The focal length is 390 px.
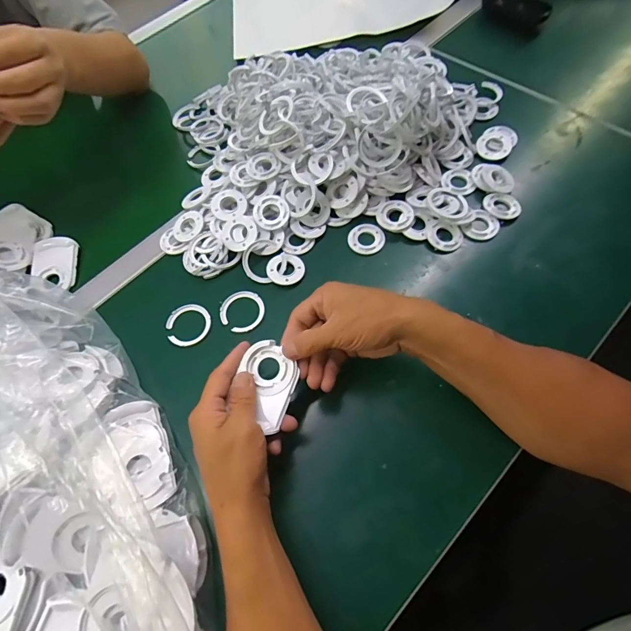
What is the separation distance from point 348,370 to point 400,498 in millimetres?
130

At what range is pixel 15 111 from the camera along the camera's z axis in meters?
0.375

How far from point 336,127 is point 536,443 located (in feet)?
1.309

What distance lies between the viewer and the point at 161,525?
1.114 feet

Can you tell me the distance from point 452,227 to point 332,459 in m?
0.305

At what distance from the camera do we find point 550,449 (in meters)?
0.328

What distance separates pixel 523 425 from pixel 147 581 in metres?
0.327

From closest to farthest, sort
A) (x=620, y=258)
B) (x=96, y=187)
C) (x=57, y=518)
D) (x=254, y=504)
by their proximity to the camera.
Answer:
1. (x=254, y=504)
2. (x=57, y=518)
3. (x=620, y=258)
4. (x=96, y=187)

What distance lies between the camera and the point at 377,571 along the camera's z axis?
12.90 inches

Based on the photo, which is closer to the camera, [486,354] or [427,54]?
[486,354]

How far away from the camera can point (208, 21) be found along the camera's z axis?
0.709 metres

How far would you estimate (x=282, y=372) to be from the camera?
0.358 m

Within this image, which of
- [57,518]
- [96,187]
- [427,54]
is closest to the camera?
[57,518]

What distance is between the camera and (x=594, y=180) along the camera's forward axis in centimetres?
48.4

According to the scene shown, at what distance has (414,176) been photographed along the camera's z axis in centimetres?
48.3

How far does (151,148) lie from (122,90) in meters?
0.176

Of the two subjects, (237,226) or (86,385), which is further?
(237,226)

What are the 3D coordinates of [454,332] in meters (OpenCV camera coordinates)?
(0.117, 0.014, 0.322)

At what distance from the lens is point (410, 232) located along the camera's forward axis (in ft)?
1.531

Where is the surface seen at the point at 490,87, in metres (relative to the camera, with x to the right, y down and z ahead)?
(0.256, -0.334, 0.566)

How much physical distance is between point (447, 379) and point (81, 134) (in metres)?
0.727

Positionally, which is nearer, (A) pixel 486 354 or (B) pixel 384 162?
(A) pixel 486 354

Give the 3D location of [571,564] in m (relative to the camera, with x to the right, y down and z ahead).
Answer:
(0.269, 0.262, 0.406)
